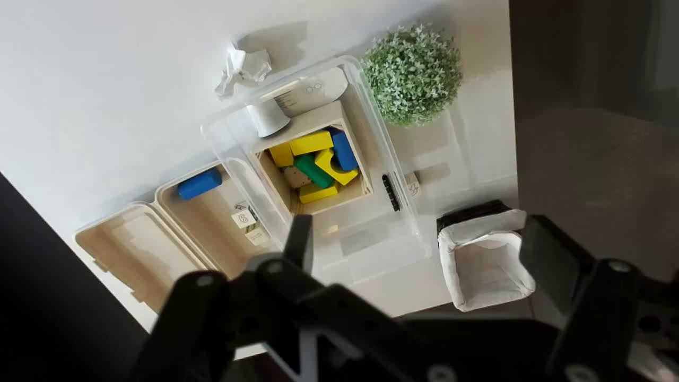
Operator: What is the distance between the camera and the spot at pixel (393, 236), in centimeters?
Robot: 67.7 centimeters.
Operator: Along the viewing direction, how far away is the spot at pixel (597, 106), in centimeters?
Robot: 117.0 centimeters.
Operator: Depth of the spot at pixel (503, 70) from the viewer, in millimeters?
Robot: 556 millimeters.
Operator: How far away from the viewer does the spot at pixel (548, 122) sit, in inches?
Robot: 46.6 inches.
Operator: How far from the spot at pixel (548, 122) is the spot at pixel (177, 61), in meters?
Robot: 1.080 meters.
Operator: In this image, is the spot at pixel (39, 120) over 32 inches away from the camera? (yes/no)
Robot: No.
